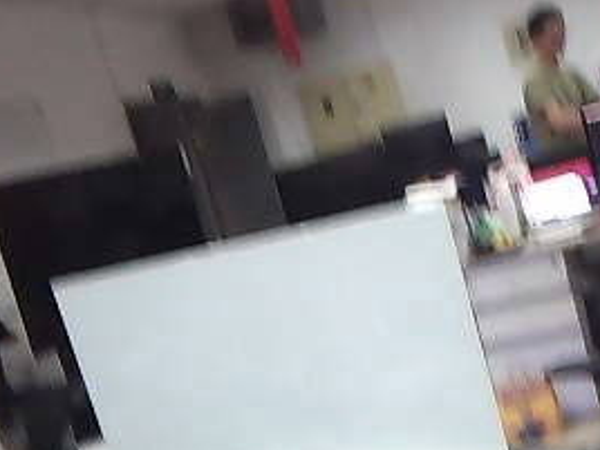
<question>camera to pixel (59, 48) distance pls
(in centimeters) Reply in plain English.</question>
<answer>Pixel (59, 48) lies at roughly 724.7 centimeters from the camera.</answer>
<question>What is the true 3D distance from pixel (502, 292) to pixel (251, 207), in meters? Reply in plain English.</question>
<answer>From pixel (502, 292) to pixel (251, 207) it is 2.685 meters.</answer>
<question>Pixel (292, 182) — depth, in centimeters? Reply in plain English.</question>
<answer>Pixel (292, 182) appears at a camera distance of 536.2 centimeters.</answer>
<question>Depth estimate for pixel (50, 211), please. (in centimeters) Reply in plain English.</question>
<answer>In camera coordinates, pixel (50, 211) has a depth of 544.3 centimeters.</answer>
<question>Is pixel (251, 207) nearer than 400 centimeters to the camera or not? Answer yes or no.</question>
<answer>no</answer>
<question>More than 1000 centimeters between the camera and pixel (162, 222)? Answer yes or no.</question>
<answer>no</answer>
